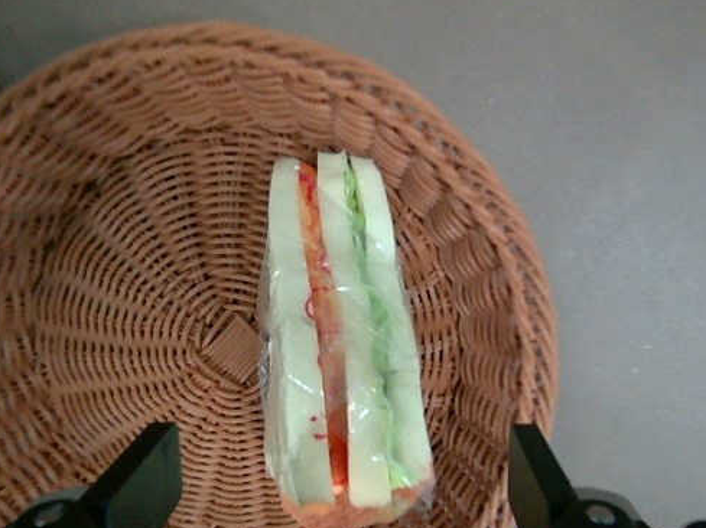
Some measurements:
Would reaching the round reddish-brown wicker basket at [96, 205] require the gripper fingertips to move farther than 8.1 centimeters in a straight line? Return a boolean. Answer: True
Toward which side of the frame must the sandwich be moved to get to the round reddish-brown wicker basket at [96, 205]? Say left or right. Answer: Left
robot gripper, reach the sandwich: which vertical image direction? Answer: Down
Moving forward 6.4 centimeters, would the gripper's fingertips stop short of the sandwich? Return a boolean. Answer: False
